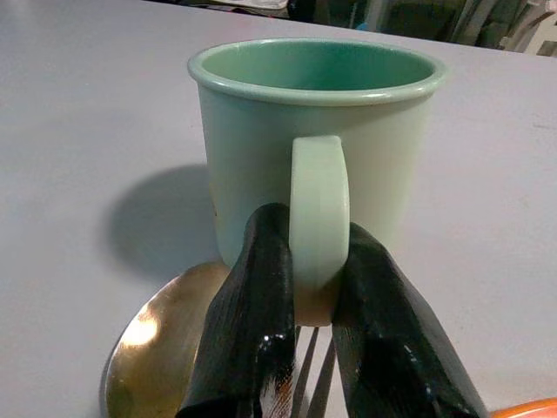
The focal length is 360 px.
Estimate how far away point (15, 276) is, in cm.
14.2
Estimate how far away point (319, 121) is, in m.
0.10
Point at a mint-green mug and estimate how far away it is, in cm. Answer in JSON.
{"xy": [314, 122], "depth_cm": 9.7}
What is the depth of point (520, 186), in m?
0.23
